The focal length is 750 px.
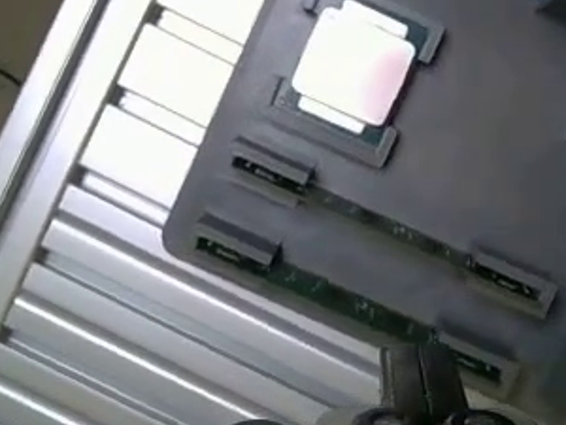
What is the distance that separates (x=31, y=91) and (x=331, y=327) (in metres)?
0.169

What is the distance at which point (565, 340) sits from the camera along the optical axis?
31.4cm

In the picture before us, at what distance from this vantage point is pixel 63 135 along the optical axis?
33.9 cm

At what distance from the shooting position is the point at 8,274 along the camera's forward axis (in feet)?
1.146

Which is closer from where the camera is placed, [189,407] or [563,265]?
[563,265]

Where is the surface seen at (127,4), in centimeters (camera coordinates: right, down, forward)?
(-6.8, -9.2, 32.9)

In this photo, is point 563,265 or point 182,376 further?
point 182,376

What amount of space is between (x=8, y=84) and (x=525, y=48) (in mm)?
1063

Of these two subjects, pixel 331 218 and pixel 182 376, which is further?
pixel 182 376

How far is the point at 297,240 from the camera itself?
1.062 feet

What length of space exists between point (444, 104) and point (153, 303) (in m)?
0.157

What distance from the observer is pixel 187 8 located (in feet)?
1.069

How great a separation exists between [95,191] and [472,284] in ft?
0.561

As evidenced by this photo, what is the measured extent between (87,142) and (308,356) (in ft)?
0.449

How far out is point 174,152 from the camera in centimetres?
33.4

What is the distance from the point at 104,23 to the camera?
33.3 cm

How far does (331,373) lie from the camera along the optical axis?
337mm

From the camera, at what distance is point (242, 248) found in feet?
1.003

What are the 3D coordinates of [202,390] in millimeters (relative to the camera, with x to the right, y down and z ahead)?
(-35, 79, 346)

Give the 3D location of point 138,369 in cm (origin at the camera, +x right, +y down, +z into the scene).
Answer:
(-6.4, 7.0, 34.8)

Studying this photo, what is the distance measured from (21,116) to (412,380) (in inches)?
10.03
